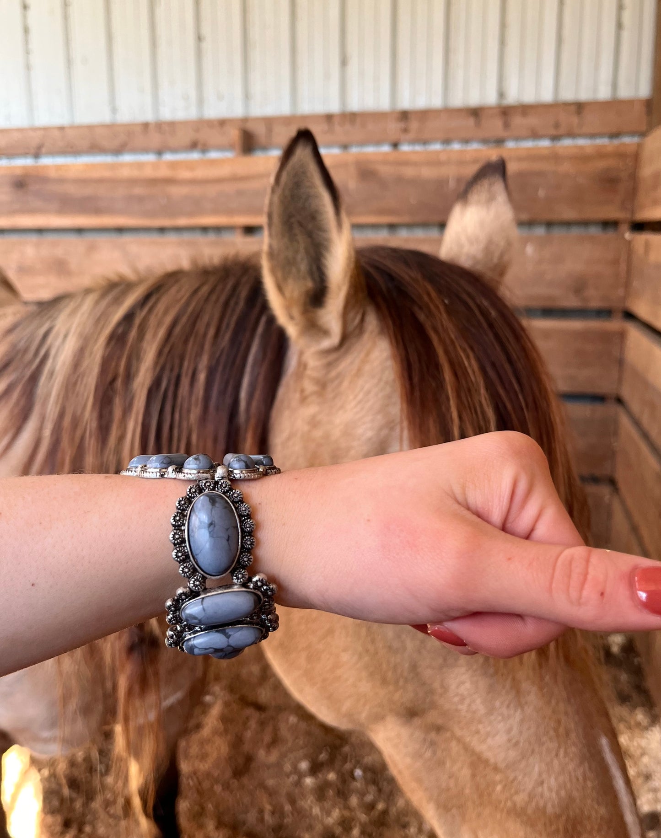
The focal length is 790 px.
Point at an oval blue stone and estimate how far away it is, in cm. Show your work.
Position in the image: (213, 534)
Edge pixels: (209, 492), (216, 576)
Span in pixels = √((216 − 209)² + (576 − 492)²) = 84 px
Actual span ≈ 3.1 cm
Depth = focal length × actual span / span in pixels = 790 × 3.1 / 84 = 29.2 cm
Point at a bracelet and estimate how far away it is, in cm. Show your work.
Position in the image: (213, 553)
Edge pixels: (200, 454), (227, 657)
Span in pixels = √((227 − 200)² + (657 − 454)²) = 205 px
Actual span ≈ 7.6 cm
Depth = focal length × actual span / span in pixels = 790 × 7.6 / 205 = 29.3 cm
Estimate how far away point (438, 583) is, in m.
0.271
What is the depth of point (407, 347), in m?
0.392
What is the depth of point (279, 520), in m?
0.299
